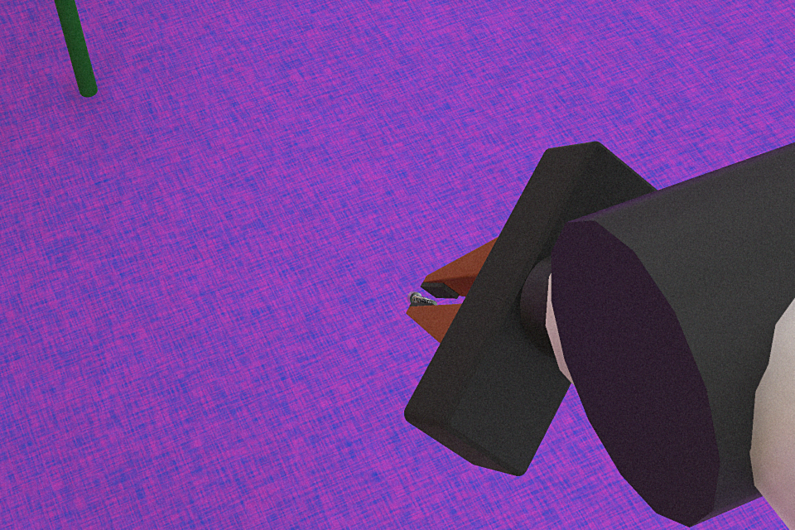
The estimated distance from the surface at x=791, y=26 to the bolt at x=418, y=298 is 1.65 meters.
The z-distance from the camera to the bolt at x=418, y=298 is 0.59 meters.
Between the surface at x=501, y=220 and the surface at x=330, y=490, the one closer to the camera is the surface at x=330, y=490.
